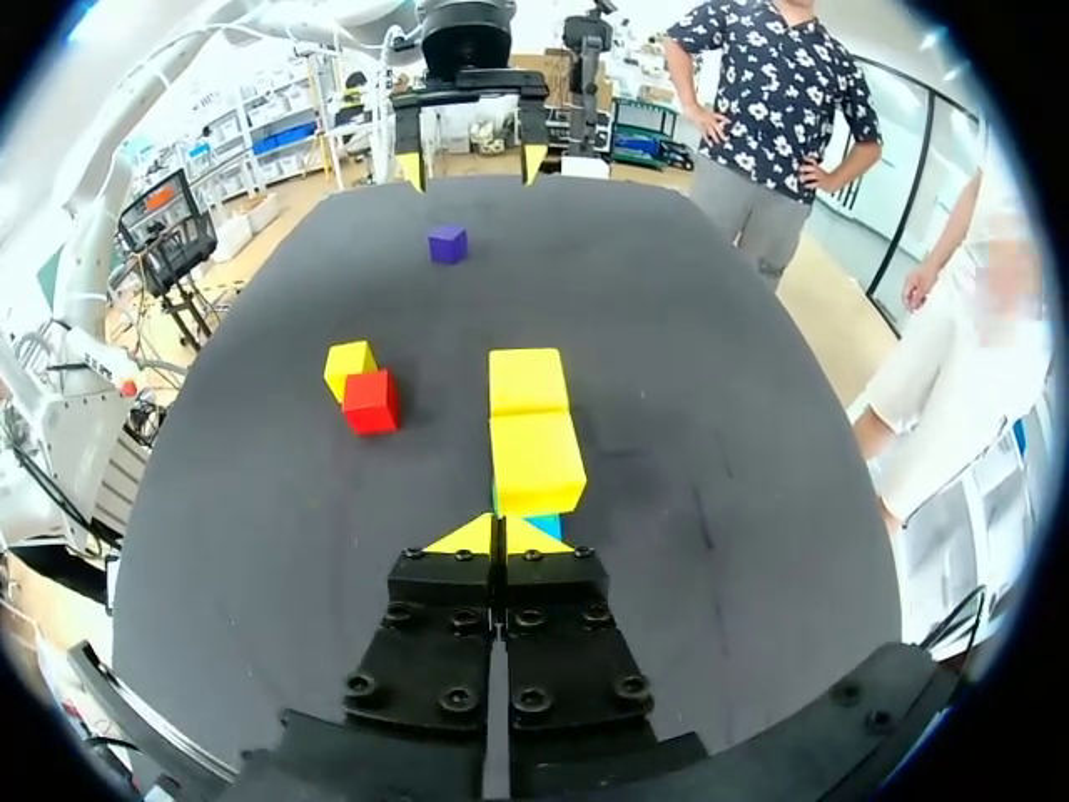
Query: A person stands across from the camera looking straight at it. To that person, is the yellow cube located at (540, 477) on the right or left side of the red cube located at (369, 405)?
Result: left
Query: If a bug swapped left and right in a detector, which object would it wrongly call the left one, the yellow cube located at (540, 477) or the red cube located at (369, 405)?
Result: the yellow cube
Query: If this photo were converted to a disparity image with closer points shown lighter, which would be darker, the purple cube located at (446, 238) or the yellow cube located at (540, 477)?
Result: the purple cube
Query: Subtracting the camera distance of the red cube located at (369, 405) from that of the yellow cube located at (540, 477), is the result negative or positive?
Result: negative
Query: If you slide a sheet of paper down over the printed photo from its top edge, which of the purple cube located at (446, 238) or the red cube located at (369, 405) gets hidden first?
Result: the purple cube
